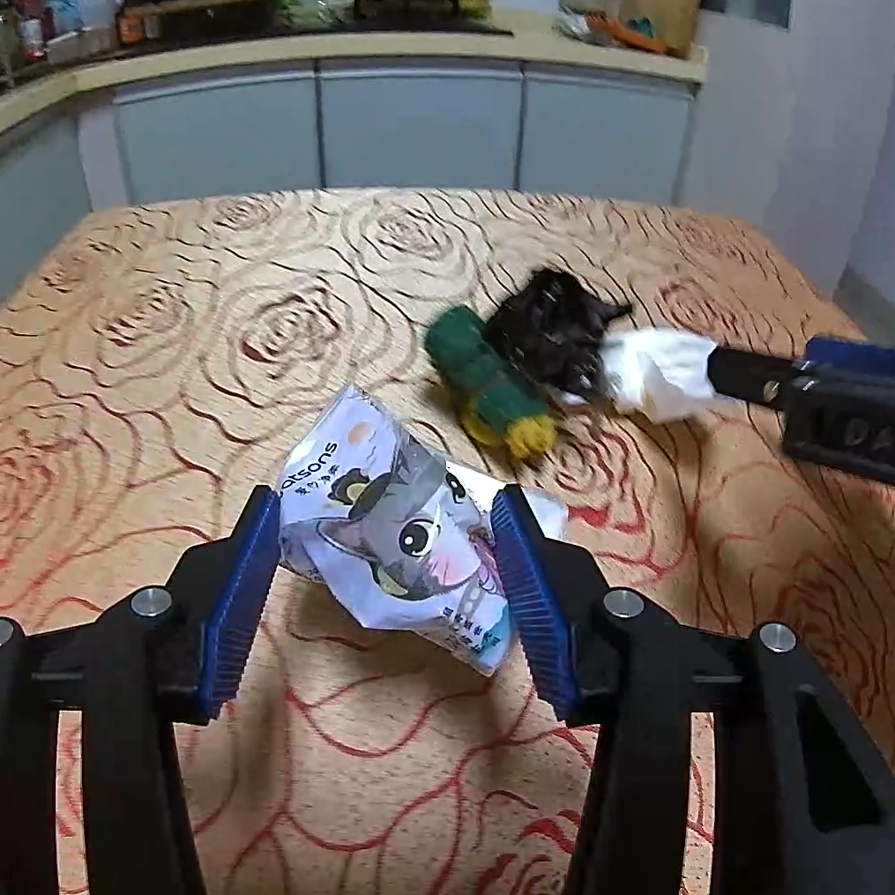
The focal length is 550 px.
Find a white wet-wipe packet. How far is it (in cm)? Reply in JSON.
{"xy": [380, 519], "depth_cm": 11.7}
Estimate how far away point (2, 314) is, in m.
0.321
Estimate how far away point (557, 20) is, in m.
1.196
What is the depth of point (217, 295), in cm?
32.9
